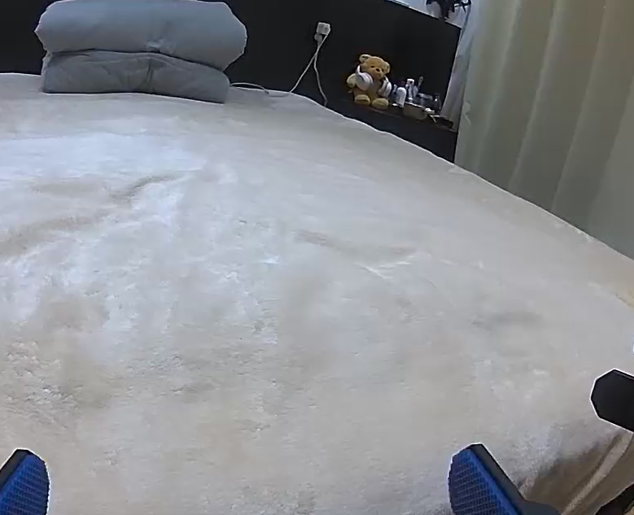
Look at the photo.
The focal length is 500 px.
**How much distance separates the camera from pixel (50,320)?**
approximately 28 centimetres

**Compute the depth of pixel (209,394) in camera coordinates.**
approximately 28 centimetres

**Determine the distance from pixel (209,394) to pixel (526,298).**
approximately 37 centimetres

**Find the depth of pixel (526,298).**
approximately 51 centimetres

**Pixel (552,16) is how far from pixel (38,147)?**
approximately 201 centimetres

